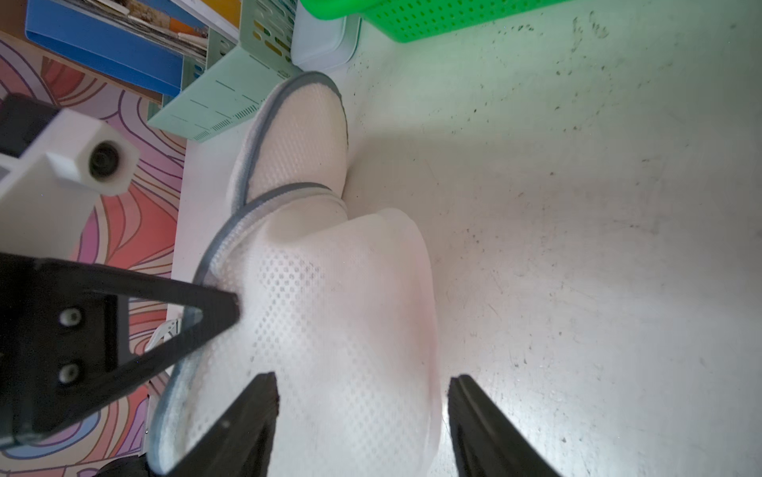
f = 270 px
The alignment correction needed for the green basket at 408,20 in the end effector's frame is 31 mm to the right and 140 mm up.
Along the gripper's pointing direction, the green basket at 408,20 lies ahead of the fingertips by 212 mm.
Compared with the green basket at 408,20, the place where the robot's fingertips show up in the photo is lower.
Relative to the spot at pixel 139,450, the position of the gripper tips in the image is higher.
